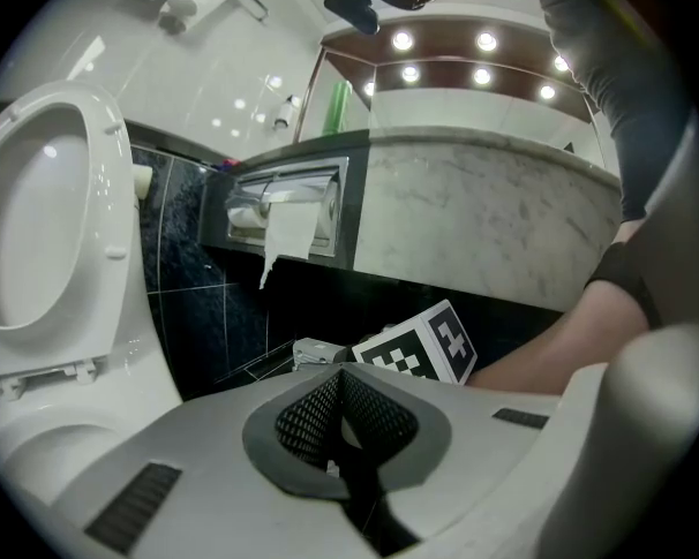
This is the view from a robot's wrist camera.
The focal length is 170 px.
- How far back from the lens is the point at 433,208 (inches)?
- 8.1 inches
- Next: the point at 204,240 or the point at 329,413, which is closer to the camera?
- the point at 329,413
- What distance is the point at 485,195 from the camera at (inches)?
- 7.1 inches
- Work out how far the point at 464,186 is from the camera's viewpoint. I need it in inches.
- 7.4 inches
- Estimate the distance from the camera to the point at 490,265. I need it in inches.
- 7.4 inches
- How far does the point at 429,241 lie from the point of view of this shot (inches)?
- 8.4 inches
